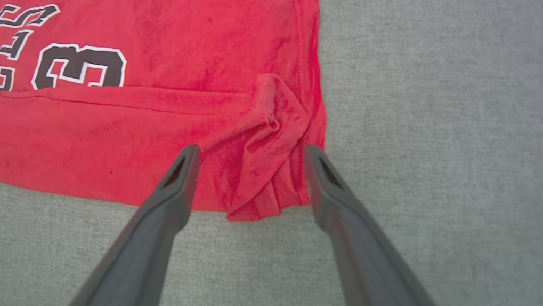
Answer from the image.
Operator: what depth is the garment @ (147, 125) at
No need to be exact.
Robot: The camera sees the garment @ (147, 125) at a depth of 16 centimeters.
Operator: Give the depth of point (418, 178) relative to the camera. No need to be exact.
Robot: From the lens, point (418, 178) is about 16 centimeters away.
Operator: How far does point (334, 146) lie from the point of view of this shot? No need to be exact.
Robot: From where the picture was taken, point (334, 146) is about 16 centimeters away.
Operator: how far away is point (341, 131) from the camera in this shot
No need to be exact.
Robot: Point (341, 131) has a depth from the camera of 16 centimeters.
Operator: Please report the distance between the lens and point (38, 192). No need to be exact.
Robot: The range from the camera to point (38, 192) is 17 centimeters.
